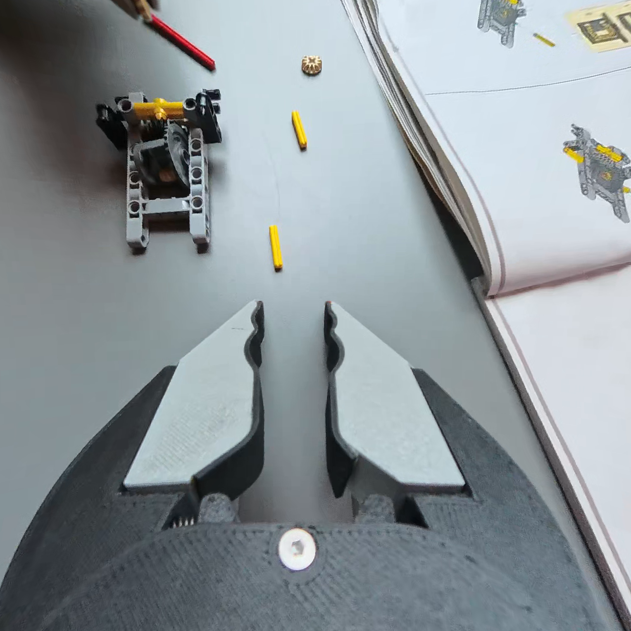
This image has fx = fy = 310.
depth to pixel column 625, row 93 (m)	0.205
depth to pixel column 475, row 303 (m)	0.166
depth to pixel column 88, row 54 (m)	0.196
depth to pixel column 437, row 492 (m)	0.062
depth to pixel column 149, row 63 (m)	0.198
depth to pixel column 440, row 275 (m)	0.169
